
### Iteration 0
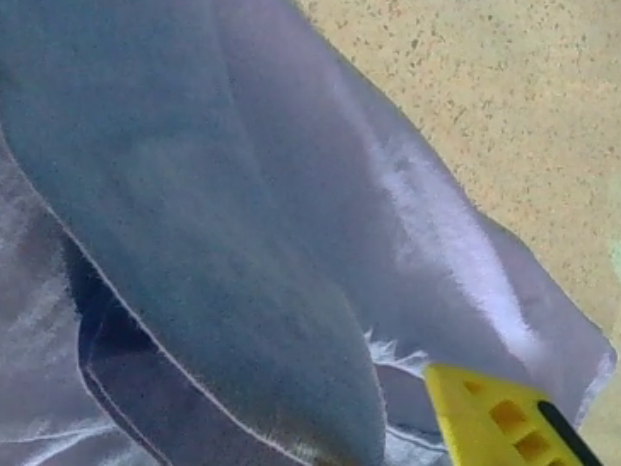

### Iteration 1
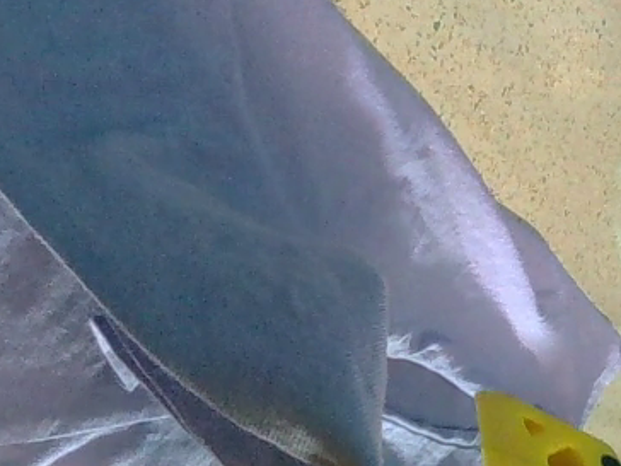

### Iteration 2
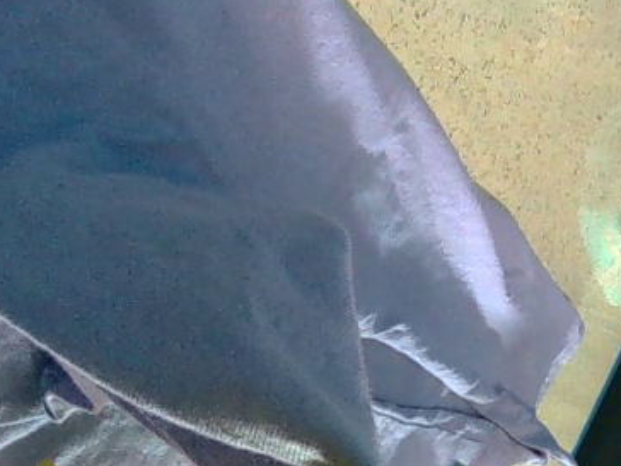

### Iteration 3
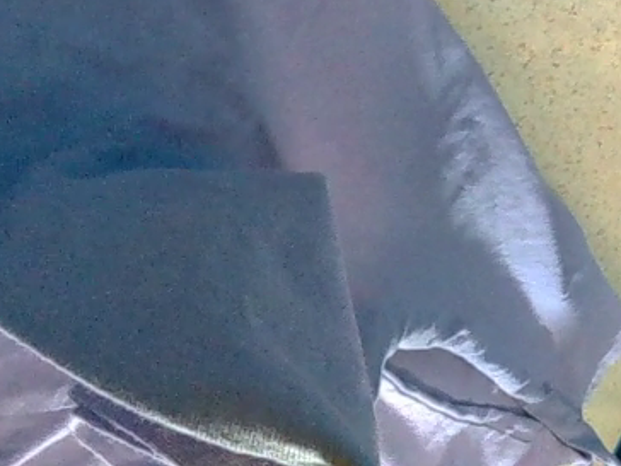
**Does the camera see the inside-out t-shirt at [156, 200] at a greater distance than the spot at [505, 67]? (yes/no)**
no

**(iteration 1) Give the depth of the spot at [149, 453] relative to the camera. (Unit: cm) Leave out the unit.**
25.3

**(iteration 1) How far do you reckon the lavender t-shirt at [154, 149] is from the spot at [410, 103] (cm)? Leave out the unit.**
12.4

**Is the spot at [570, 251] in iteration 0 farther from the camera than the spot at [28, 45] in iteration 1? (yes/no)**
yes

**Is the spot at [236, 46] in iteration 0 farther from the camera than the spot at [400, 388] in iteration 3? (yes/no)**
no

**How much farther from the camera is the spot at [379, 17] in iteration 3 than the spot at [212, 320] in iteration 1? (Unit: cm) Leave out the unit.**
8.0

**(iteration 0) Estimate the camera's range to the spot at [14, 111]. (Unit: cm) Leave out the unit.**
18.9

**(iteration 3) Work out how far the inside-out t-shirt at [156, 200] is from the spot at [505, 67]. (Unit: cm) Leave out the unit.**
19.9

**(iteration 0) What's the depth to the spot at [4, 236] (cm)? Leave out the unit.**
21.0

